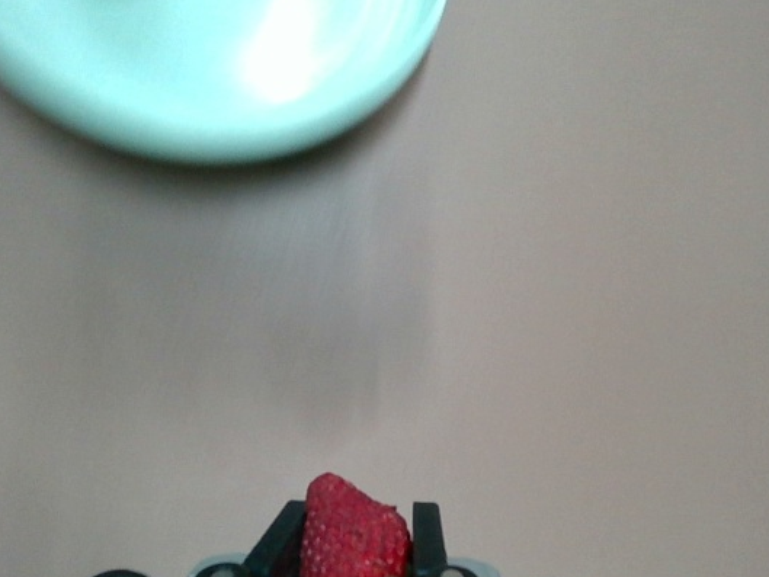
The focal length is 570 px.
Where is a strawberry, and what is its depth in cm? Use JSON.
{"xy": [355, 558], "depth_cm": 12.7}
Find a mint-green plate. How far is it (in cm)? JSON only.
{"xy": [172, 74], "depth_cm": 22.0}
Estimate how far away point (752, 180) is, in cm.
28.6
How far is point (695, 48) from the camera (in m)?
0.285
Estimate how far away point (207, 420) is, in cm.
22.0
